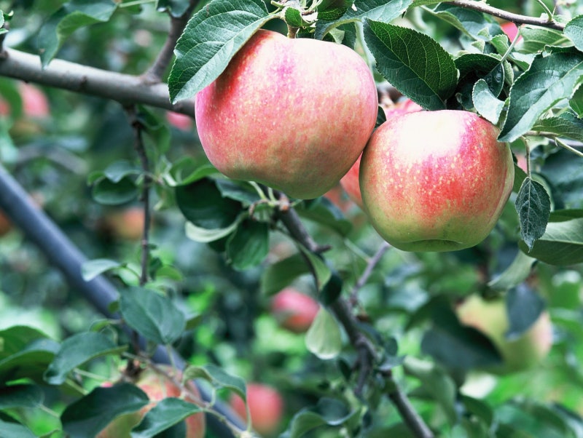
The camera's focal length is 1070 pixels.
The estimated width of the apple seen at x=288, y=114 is 77 mm.
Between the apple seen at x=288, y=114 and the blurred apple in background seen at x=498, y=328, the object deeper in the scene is the blurred apple in background.
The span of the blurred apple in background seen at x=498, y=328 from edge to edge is 81 mm.
